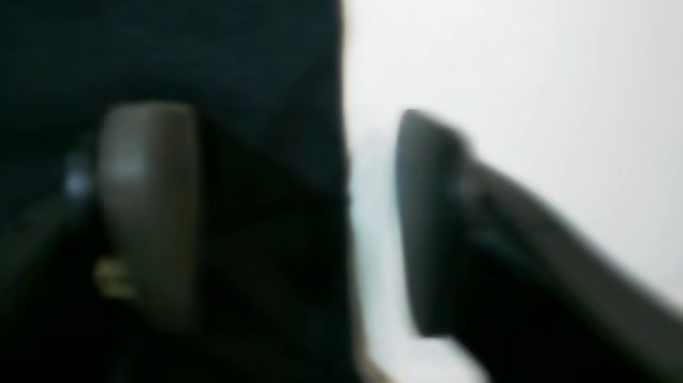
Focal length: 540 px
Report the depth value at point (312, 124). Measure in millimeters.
110 mm.
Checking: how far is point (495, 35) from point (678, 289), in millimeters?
75 mm.
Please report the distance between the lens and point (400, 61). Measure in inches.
4.6 in.
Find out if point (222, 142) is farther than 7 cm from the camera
Yes.
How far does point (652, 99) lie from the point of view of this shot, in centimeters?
12.7 cm.
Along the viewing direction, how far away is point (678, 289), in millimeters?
134 mm.
